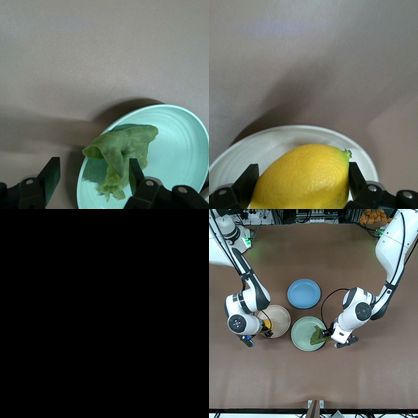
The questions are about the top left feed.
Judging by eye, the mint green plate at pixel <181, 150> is 247 mm from the camera.
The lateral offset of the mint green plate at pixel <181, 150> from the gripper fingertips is 123 mm to the right.
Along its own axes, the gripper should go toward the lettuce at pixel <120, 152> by 25 mm to the right and 17 mm up.
